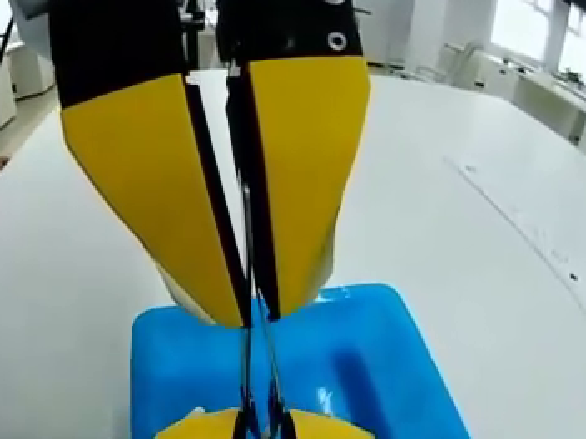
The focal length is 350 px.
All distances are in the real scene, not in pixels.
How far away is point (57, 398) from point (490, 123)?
79.5 cm

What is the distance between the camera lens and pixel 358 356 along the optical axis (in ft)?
0.58

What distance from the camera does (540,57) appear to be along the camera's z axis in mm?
3733

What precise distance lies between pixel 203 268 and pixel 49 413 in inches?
6.35

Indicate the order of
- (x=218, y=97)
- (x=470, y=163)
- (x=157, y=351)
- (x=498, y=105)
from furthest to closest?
1. (x=498, y=105)
2. (x=218, y=97)
3. (x=470, y=163)
4. (x=157, y=351)

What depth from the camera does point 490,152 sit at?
491 mm

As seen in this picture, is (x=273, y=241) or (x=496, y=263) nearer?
(x=273, y=241)

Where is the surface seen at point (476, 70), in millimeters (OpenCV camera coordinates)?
(1836, -1513, 2952)

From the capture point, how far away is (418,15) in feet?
11.27

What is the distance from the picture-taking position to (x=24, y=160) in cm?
35.3

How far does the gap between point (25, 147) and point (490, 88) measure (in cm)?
346.1

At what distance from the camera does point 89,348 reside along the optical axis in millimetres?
170

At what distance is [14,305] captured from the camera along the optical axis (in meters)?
0.18

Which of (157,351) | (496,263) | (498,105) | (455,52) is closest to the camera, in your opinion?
(157,351)

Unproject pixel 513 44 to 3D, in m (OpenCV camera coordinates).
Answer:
(2.997, -2.437, 3.656)

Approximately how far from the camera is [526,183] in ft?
1.39

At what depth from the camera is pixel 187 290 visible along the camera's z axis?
0.06m

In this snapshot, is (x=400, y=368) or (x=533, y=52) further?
(x=533, y=52)

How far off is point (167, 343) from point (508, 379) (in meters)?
0.20

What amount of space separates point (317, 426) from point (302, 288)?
0.05 meters

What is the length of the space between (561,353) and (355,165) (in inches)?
11.00

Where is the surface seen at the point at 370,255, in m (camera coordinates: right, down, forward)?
(0.059, 0.026, 0.263)
